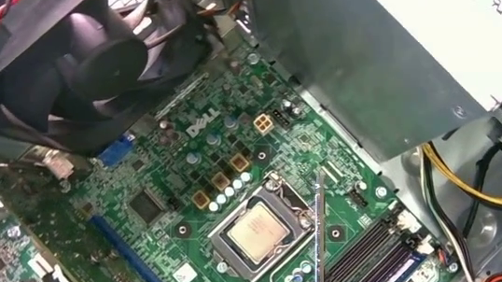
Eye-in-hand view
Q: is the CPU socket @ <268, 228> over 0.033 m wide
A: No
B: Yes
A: B: Yes
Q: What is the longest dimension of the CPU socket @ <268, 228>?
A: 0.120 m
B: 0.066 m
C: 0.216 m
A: B: 0.066 m
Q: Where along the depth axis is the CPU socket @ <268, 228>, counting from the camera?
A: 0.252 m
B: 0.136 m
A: A: 0.252 m
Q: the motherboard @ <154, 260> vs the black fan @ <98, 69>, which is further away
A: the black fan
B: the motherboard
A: B: the motherboard
